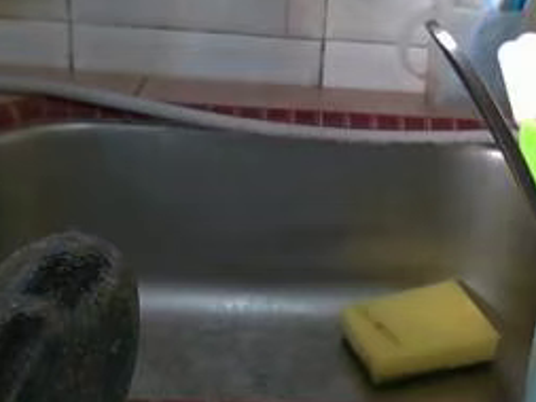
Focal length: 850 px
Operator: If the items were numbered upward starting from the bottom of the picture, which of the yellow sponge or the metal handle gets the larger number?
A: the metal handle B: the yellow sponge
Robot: A
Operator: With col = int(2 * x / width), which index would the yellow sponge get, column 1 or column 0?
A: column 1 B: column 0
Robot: A
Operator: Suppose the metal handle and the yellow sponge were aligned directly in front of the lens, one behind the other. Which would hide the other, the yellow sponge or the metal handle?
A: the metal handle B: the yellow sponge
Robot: A
